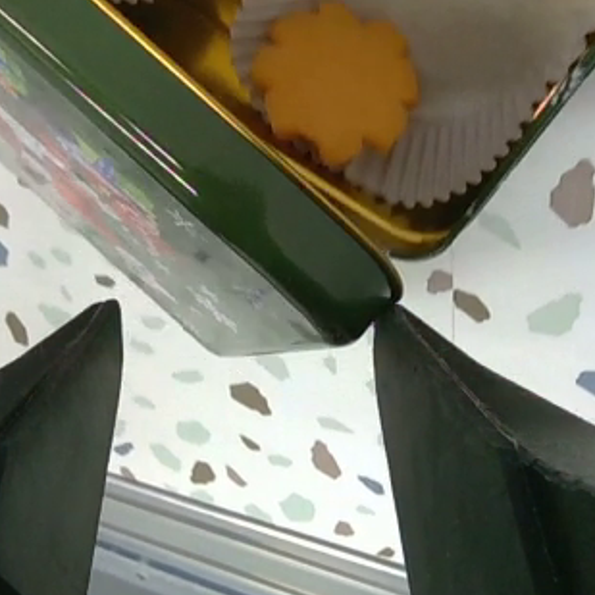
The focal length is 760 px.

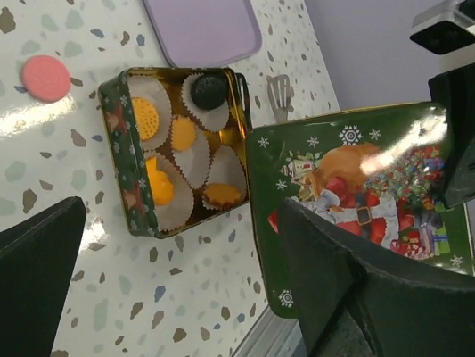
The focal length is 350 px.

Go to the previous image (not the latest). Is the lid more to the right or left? Left.
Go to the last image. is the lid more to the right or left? Right.
